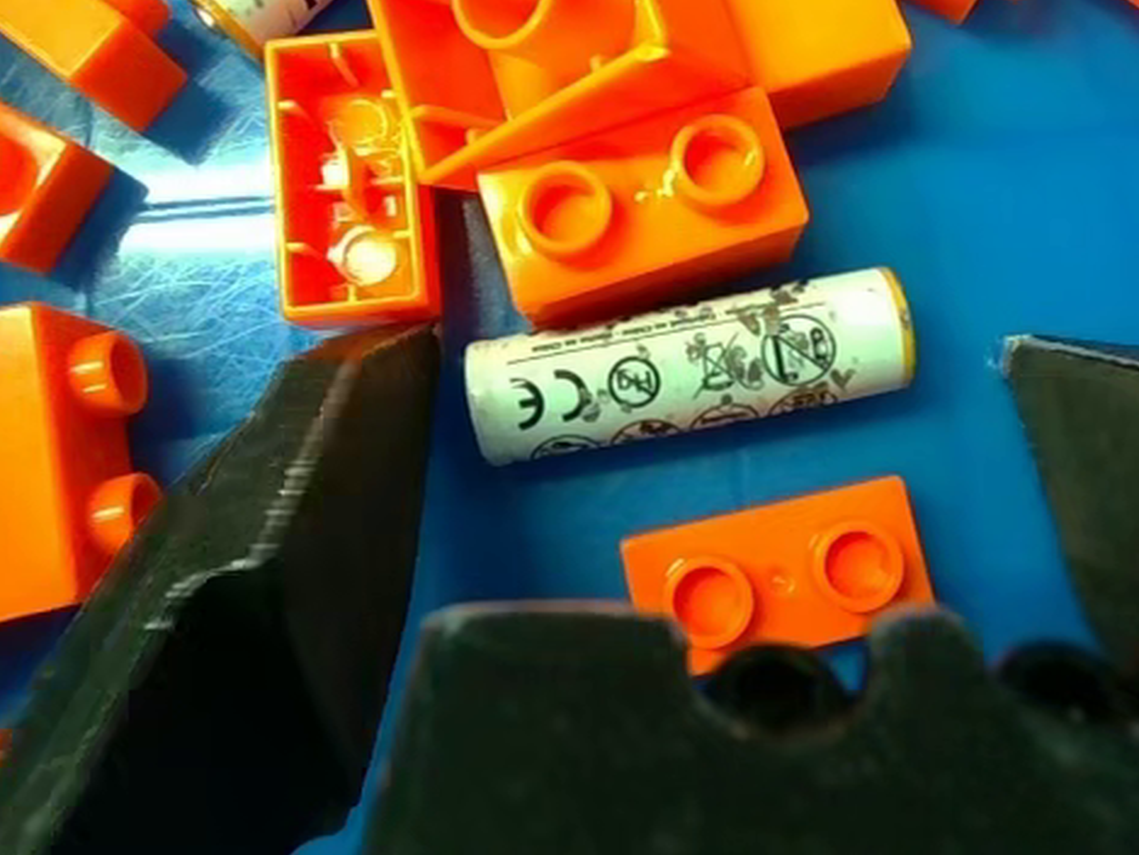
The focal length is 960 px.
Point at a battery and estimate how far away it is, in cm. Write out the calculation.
Position in the image: (688, 365)
Edge pixels: (470, 408), (909, 325)
Size in pixels = √((909 − 470)² + (408 − 325)²) = 447 px
True size ≈ 4.5 cm
Depth = focal length × true size ÷ size in pixels = 960 × 4.5 ÷ 447 = 9.7 cm
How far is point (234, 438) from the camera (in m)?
0.073
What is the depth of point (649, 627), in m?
0.054
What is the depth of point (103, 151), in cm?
11.0
